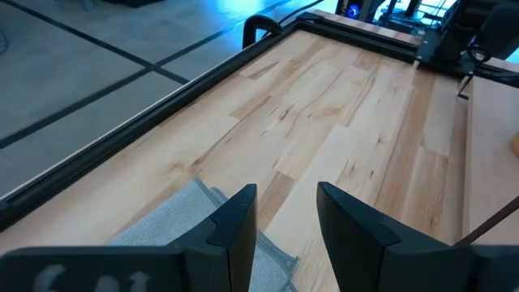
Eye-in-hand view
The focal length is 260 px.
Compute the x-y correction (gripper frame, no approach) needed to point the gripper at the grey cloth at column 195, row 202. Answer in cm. You'd move 8.3cm to the left and 9.7cm down.
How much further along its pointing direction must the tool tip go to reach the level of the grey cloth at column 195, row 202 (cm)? Something like 15.3cm.
